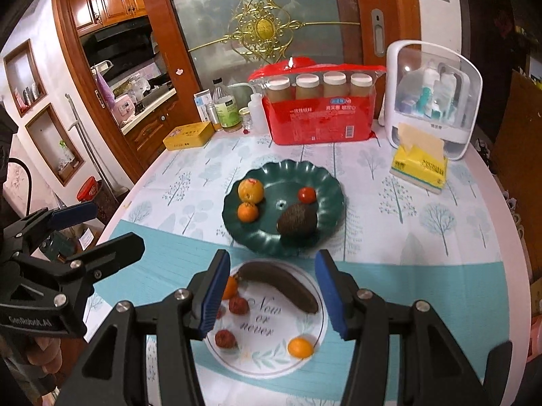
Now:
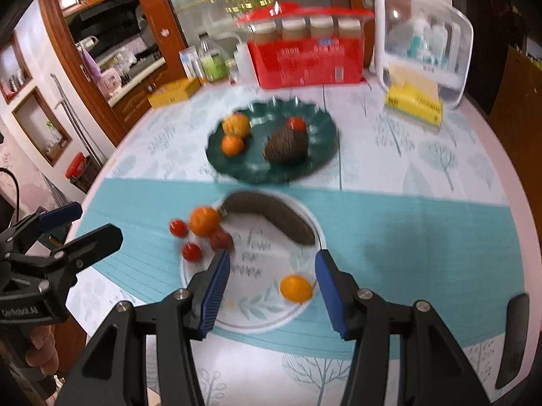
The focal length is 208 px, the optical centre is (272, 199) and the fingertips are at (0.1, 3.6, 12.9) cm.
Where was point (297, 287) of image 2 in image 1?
[301, 347]
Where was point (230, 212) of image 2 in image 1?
[246, 280]
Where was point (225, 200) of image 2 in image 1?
[241, 268]
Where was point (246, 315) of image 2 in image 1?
[258, 365]
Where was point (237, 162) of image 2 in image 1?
[252, 230]
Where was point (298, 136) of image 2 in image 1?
[308, 213]
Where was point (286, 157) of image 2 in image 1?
[297, 234]
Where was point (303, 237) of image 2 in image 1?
[308, 306]
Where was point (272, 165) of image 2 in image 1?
[284, 238]
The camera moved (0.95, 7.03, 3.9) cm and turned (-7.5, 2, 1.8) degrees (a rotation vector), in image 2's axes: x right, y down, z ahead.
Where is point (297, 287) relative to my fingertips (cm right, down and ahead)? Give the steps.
Same point in image 1: (301, 347)
Lens distortion: too large to triangulate
Depth ~ 20.7 cm
Right of the camera ~ 2.7 cm
Down from the camera ~ 9.4 cm
Offset = (right, down, depth) - fingertips = (2.7, 9.4, 20.7) - (0.1, 3.6, 12.9) = (2.6, 5.8, 7.8) cm
Would the fingertips close on that exact spot? no
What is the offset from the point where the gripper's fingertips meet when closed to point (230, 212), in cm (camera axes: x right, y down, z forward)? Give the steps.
Same point in image 1: (246, 280)
Lens distortion: too large to triangulate
Depth ~ 29.6 cm
Right of the camera = (x - centre x) * depth / focal length = (230 - 272) * 29.6 / 208 = -6.0 cm
Down from the camera = (y - centre y) * depth / focal length = (212 - 199) * 29.6 / 208 = 1.9 cm
Offset = (right, down, depth) - fingertips = (-6.0, 1.9, 29.6) - (0.1, 3.6, 12.9) = (-6.1, -1.7, 16.7) cm
Would the fingertips close on that exact spot? no
